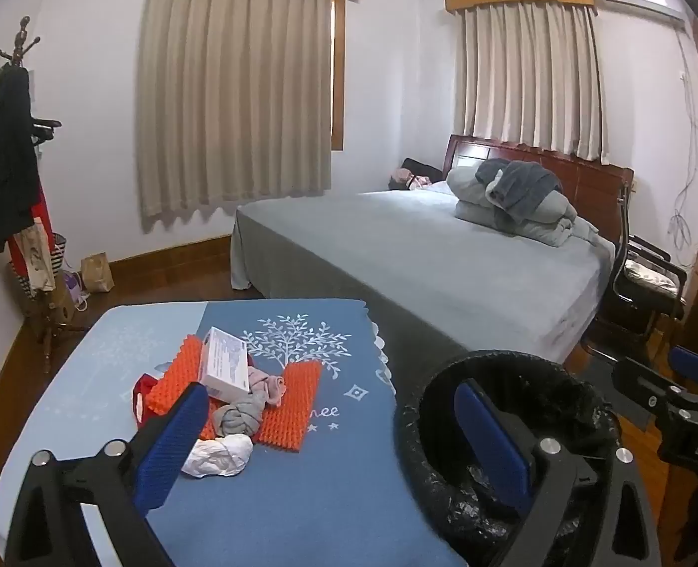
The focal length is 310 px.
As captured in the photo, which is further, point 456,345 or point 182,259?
point 182,259

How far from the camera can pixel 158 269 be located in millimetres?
1944

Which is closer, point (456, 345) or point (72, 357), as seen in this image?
point (72, 357)

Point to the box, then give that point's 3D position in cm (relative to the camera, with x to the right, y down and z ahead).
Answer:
[227,367], at (-14.3, 9.9, 33.2)

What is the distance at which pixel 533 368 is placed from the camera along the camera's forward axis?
433 millimetres

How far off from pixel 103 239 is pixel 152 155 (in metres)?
0.694

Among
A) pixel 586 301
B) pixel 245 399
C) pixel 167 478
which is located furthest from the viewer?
pixel 586 301

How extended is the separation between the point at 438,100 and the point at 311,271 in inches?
102.05

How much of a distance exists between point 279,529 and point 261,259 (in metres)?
1.436

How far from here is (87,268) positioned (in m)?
1.531

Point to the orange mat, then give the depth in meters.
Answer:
[292,414], 0.342 meters

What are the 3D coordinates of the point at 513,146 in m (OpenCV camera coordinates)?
(1.407, -1.169, 2.139)

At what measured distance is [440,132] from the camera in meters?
2.733

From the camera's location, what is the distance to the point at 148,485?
0.185 feet

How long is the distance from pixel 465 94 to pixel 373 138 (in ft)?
3.372

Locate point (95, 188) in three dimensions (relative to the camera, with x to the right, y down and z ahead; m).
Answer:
(-1.705, -0.673, 1.468)

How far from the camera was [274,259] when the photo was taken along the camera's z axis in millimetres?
1416

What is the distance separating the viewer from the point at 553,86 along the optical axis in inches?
64.02

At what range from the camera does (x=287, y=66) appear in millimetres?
1876
